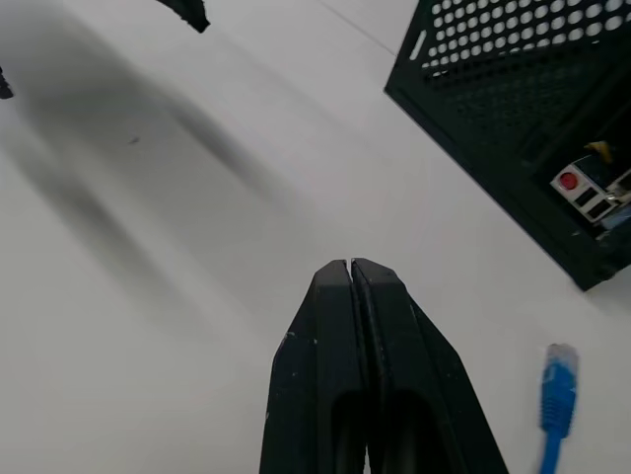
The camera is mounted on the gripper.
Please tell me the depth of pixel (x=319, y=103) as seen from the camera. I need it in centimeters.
25.9 cm

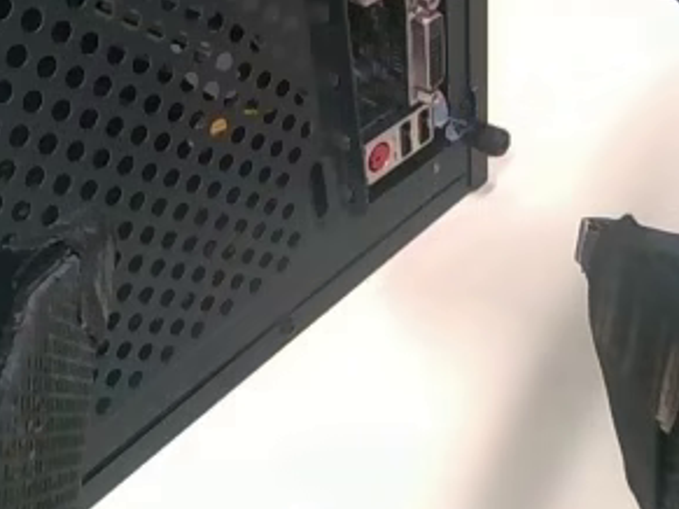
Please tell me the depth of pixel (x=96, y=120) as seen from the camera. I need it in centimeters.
18.9 cm

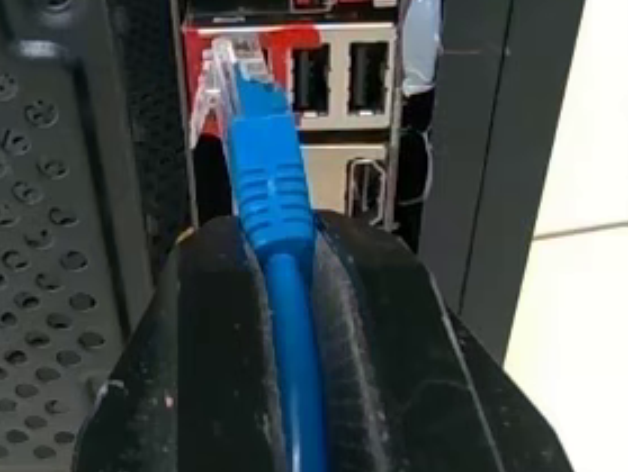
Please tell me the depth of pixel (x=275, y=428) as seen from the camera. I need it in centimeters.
6.5 cm

